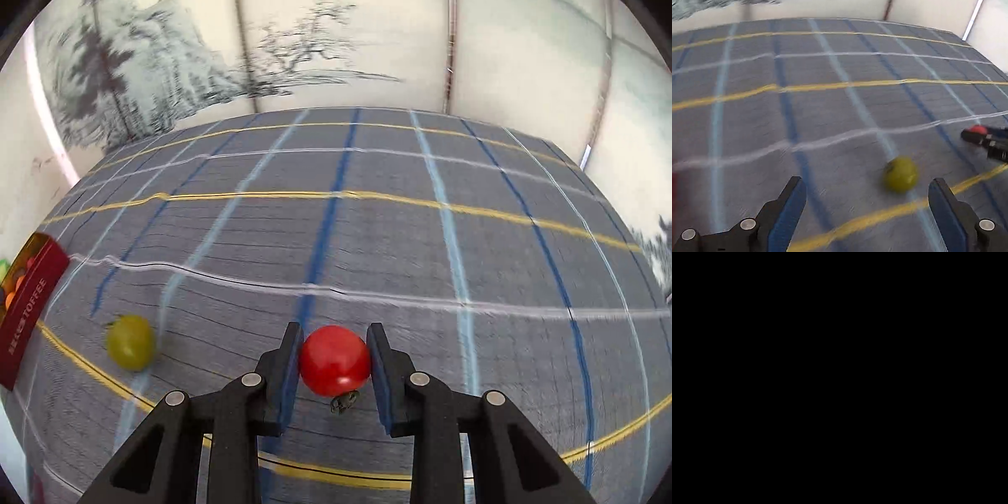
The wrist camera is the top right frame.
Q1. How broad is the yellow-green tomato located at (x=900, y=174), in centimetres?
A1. ~3.7 centimetres

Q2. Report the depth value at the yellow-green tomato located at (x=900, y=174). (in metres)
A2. ~0.214 metres

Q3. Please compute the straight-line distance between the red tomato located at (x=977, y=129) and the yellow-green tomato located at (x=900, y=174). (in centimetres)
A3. ~14.8 centimetres

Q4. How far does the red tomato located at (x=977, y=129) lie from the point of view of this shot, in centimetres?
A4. ~28.5 centimetres

